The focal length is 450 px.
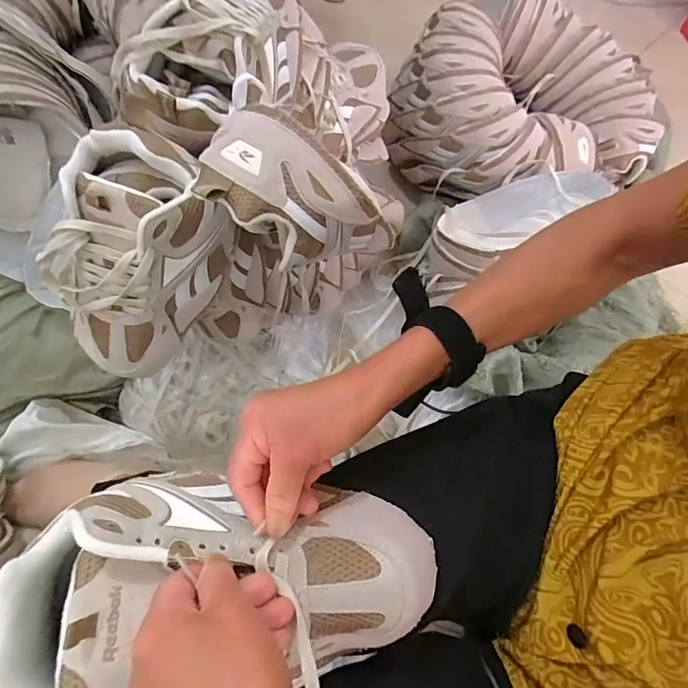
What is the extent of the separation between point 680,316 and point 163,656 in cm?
81.1

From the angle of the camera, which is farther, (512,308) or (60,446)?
(60,446)

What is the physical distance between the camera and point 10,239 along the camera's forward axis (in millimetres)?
566

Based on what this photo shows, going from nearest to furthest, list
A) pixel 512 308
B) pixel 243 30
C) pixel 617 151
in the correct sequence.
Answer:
pixel 512 308 → pixel 243 30 → pixel 617 151

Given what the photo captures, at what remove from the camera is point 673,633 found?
23.2cm

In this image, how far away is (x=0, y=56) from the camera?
1.705ft

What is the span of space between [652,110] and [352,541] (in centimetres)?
83.6

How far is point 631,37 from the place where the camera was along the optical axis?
1.147 m

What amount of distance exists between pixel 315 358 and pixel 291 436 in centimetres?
44.5

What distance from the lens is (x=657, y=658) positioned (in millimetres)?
237

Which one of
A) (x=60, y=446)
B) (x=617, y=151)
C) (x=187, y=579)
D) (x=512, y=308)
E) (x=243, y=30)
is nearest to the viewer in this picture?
(x=187, y=579)

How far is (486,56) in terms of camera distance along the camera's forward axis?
0.710 metres

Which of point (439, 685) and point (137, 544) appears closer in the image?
point (137, 544)

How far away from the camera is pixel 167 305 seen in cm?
43.1

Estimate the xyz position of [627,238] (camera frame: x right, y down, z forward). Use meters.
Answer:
(0.177, -0.066, 0.280)

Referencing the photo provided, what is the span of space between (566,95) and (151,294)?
2.474 feet

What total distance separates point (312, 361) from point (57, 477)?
0.388m

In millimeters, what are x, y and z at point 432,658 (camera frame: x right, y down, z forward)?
(63, 223, 320)

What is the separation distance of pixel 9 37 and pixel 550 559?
751mm

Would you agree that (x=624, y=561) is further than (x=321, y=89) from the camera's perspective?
No

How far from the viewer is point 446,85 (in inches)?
27.54

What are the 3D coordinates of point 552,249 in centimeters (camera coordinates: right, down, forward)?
(13.4, -6.1, 28.9)

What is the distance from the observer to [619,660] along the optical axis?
9.66 inches
